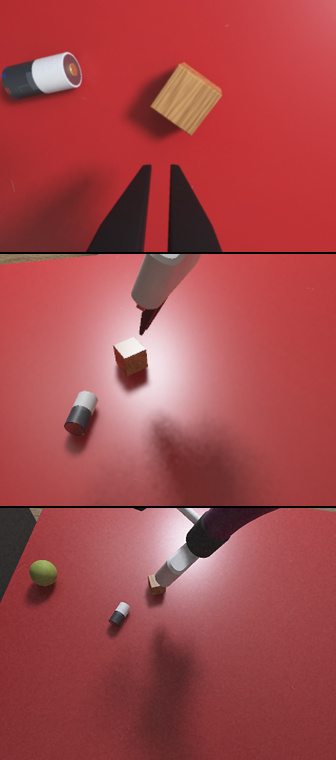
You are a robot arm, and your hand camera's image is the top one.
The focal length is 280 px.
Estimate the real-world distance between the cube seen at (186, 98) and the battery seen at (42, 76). about 105mm
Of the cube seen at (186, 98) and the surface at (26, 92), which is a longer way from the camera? the surface at (26, 92)
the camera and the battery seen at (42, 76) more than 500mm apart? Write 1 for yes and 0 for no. 0
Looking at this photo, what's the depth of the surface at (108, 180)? about 242mm
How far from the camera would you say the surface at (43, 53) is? about 222mm
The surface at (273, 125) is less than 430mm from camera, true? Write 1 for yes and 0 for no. 1
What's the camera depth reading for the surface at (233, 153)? about 217mm
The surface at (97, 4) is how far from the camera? about 206mm
